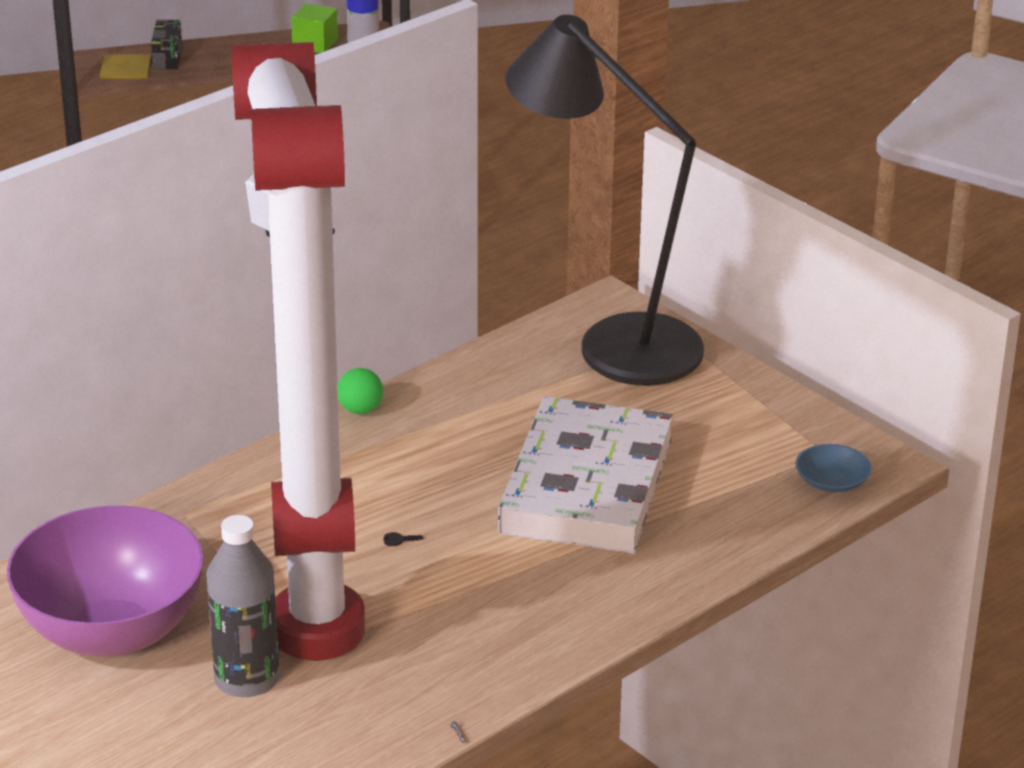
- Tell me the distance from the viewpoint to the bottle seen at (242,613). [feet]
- The bottle seen at (242,613) sits about 8.2 feet away.
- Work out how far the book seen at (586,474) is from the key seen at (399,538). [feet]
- I'd say 0.7 feet.
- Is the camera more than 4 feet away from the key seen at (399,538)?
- yep
